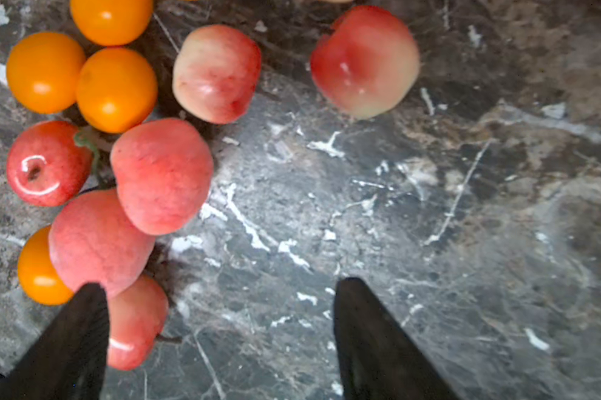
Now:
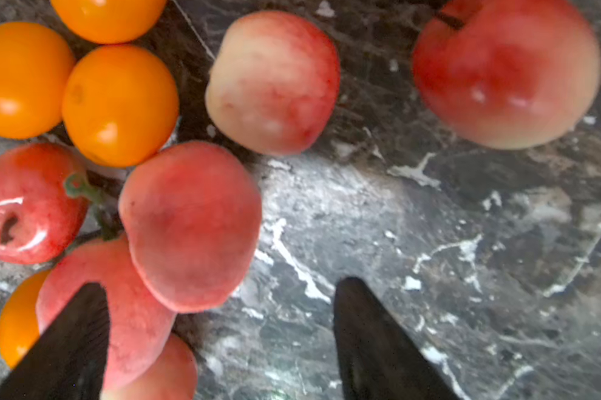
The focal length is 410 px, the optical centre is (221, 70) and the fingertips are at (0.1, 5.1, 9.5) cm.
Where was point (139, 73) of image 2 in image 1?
[130, 66]
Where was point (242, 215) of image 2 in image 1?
[196, 162]
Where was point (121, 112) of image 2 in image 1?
[116, 92]
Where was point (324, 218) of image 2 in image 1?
[264, 182]
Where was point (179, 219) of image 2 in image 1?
[152, 163]
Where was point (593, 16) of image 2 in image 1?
[436, 32]
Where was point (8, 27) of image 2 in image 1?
[41, 35]
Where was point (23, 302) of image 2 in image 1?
[38, 239]
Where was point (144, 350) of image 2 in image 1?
[124, 267]
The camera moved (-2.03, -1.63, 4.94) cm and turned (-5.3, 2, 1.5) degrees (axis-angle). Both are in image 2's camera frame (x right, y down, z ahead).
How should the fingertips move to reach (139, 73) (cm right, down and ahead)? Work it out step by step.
Same point in image 1: (130, 66)
Lens distortion: small
Corrected for the turn = (130, 66) rotated by (5.3, -2, -1.5) degrees = (114, 30)
Parallax in y = 30 - 73 = -43 px
Pixels from centre = 30 - 70 = -40 px
Depth = (focal length * move down - pixels from centre * move ahead) / parallax = (410 * (-1.63) - (-40) * 4.94) / (-43) = (-668.3 - (-197.6)) / (-43) = -470.7 / (-43) = 10.9 cm
Right of the camera = (x - centre x) * depth / focal length = (139 - 221) * 10.9 / 410 = -2.2 cm
Down from the camera = (y - centre y) * depth / focal length = (73 - 70) * 10.9 / 410 = 0.1 cm
Offset = (right, down, depth) - fingertips = (-2.2, 0.1, 10.9) - (0.1, 5.1, 9.5) = (-2.3, -5.0, 1.4) cm
Between the fingers? no
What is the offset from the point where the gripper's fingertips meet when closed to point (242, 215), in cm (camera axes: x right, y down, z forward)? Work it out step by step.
Same point in image 1: (196, 162)
Lens distortion: small
Corrected for the turn = (196, 162) rotated by (5.3, -2, -1.5) degrees = (184, 124)
Parallax in y = 124 - 215 = -91 px
Pixels from centre = 124 - 70 = 54 px
Depth = (focal length * move down - pixels from centre * move ahead) / parallax = (410 * (-1.63) - 54 * 4.94) / (-91) = (-668.3 - 266.76) / (-91) = -935.06 / (-91) = 10.3 cm
Right of the camera: about 0.5 cm
Down from the camera: about 3.4 cm
Offset = (right, down, depth) - fingertips = (0.5, 3.4, 10.3) - (0.1, 5.1, 9.5) = (0.4, -1.7, 0.8) cm
Between the fingers? maybe
